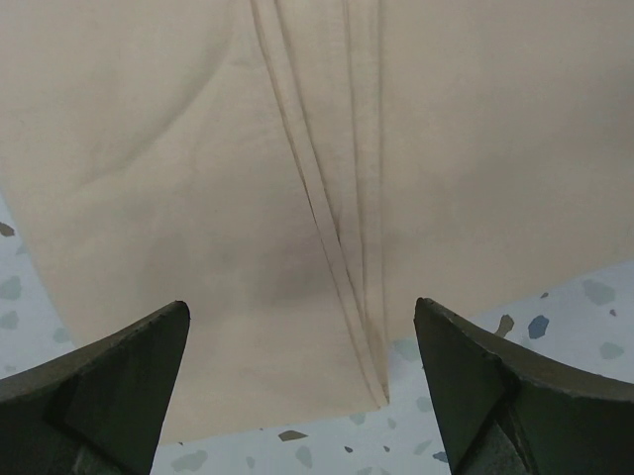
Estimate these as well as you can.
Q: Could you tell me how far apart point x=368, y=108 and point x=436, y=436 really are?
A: roughly 20.9 cm
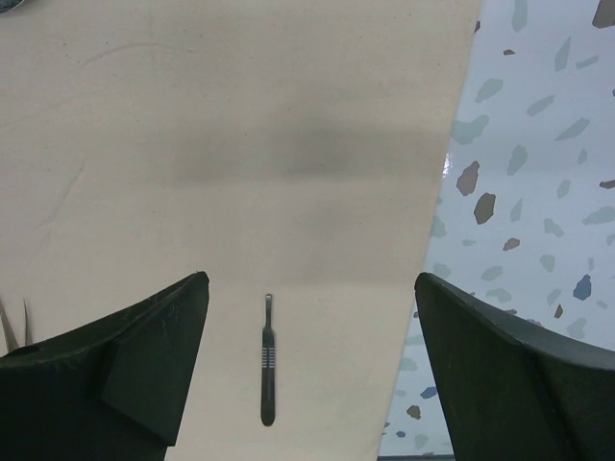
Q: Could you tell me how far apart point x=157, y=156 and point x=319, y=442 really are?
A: roughly 27.3 cm
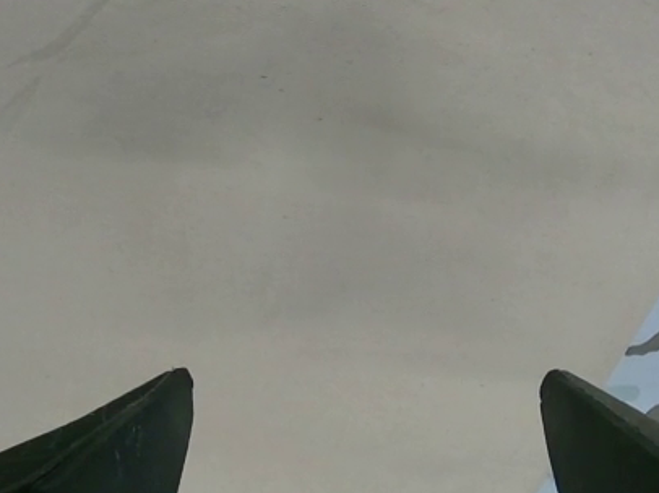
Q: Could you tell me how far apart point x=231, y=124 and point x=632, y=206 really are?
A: roughly 14.1 cm
